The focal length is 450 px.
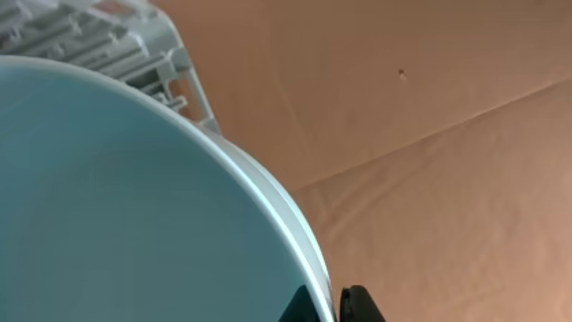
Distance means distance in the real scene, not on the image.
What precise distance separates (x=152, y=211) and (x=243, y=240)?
25 mm

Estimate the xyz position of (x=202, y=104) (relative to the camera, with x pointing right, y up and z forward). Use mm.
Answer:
(-101, 70, 564)

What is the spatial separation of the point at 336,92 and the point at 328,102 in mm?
21

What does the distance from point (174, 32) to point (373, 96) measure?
33.8 cm

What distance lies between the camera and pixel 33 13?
373mm

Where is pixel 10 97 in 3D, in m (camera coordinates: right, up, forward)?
(-0.061, 0.014, 0.105)

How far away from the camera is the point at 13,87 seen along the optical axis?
10.2 centimetres

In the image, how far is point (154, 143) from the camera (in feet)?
0.357

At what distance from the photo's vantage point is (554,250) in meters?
0.708

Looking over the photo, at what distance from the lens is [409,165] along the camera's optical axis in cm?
74.0

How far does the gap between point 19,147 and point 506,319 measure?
0.811m

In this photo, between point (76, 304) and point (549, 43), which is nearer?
point (76, 304)

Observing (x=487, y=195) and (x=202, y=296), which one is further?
(x=487, y=195)

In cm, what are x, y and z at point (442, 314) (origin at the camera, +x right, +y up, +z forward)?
(27.3, -26.8, 75.4)

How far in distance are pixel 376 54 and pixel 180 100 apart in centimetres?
36.2

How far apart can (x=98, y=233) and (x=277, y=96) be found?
66.3 centimetres

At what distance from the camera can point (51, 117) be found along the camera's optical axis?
112mm

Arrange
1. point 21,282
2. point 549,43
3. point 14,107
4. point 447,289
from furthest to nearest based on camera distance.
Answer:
point 447,289 > point 549,43 > point 21,282 > point 14,107

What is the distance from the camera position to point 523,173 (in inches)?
27.77

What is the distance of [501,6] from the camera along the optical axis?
0.687 metres

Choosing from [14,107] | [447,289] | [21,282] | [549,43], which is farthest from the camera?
[447,289]

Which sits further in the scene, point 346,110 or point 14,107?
point 346,110

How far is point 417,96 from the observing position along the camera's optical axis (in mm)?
726
